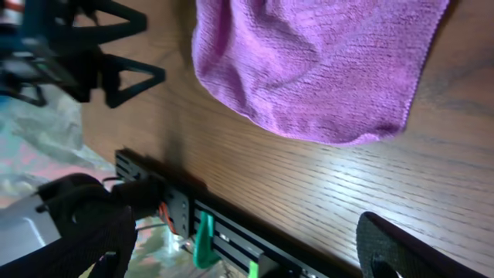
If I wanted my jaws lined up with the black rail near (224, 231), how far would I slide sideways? 2.7 cm left.
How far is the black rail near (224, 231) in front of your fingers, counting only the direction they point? 16.6 cm.
